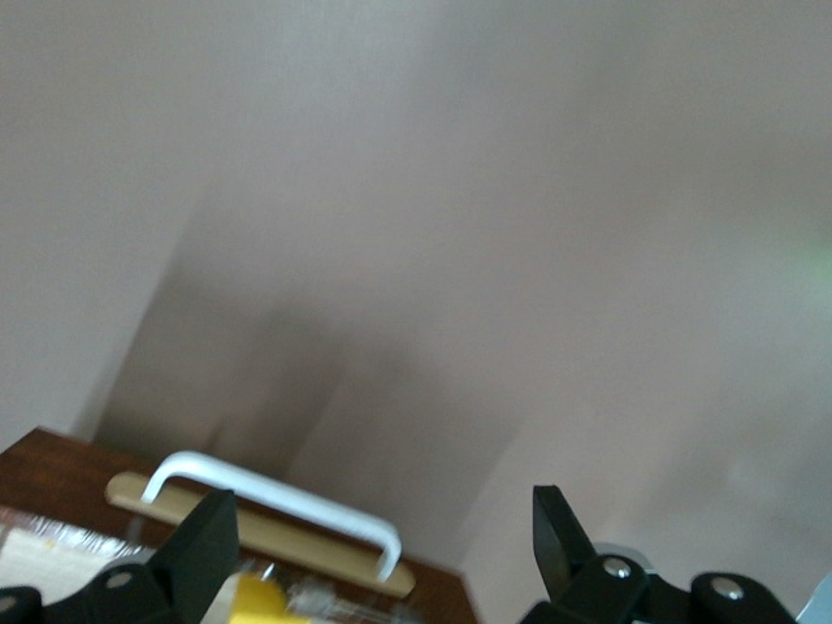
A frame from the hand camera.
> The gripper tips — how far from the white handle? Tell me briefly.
I'd put it at 183 mm.
